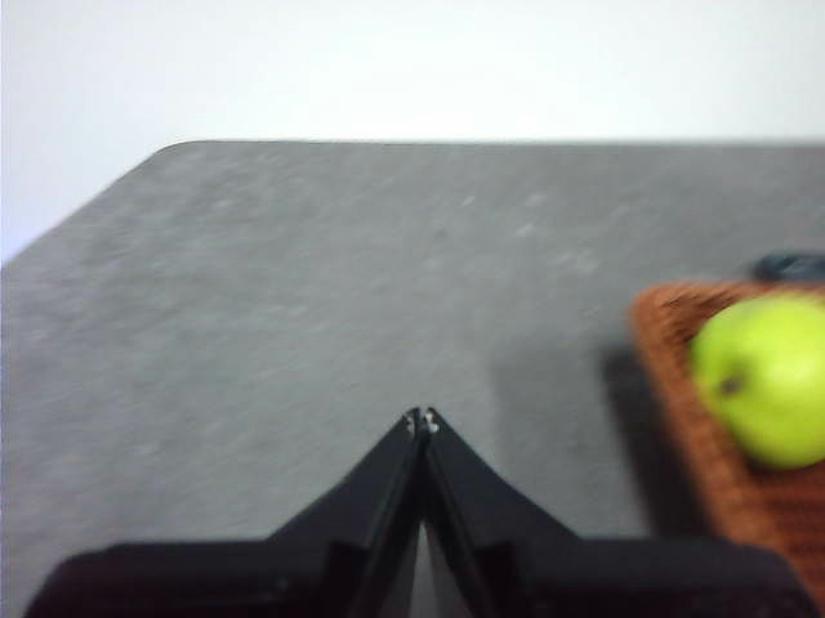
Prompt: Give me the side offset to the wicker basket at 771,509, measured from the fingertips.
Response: Best guess: 14.7 cm to the right.

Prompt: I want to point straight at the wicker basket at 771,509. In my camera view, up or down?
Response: That's a move down.

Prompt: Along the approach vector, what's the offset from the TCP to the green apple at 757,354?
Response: About 10.2 cm.

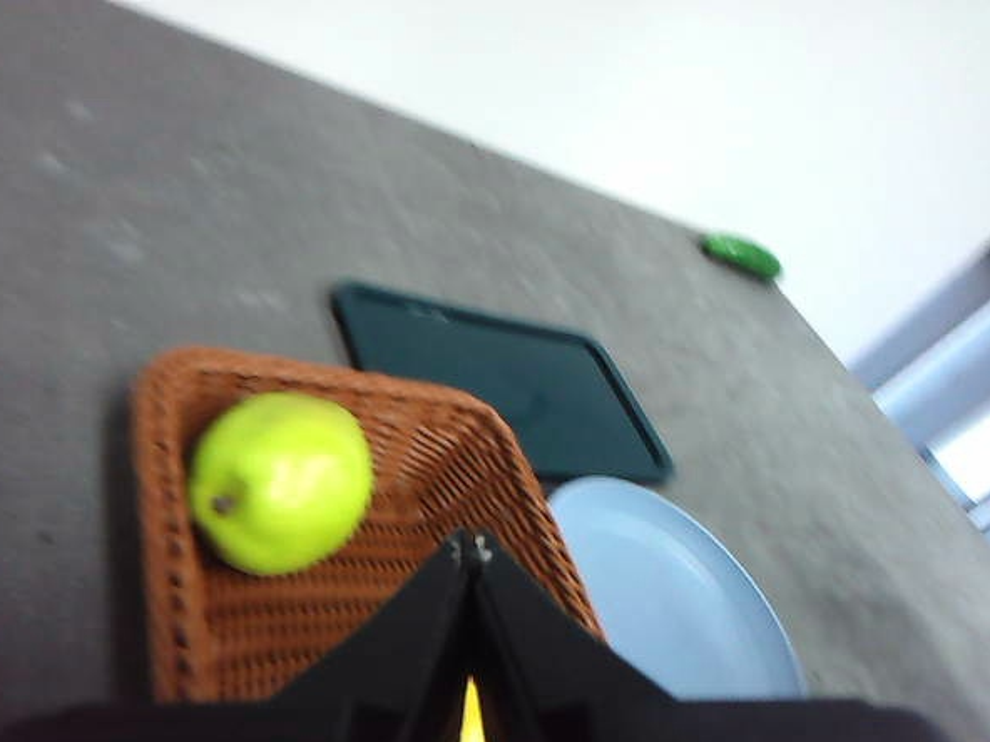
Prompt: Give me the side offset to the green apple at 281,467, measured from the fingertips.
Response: Best guess: 7.1 cm to the left.

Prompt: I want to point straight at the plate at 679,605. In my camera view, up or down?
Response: That's a move down.

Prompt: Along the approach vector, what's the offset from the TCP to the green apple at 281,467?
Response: About 14.4 cm.

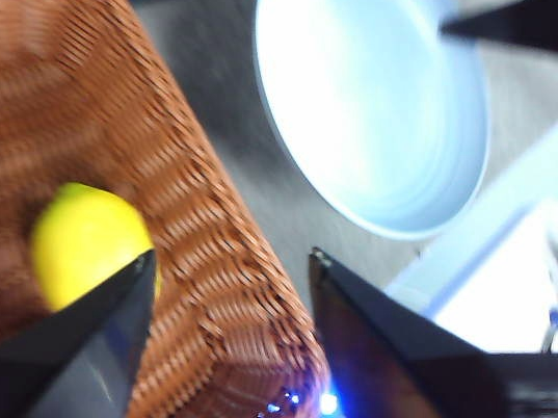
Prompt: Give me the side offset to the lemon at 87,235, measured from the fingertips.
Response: Best guess: 6.9 cm to the left.

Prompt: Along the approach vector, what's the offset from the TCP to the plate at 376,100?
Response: About 25.6 cm.

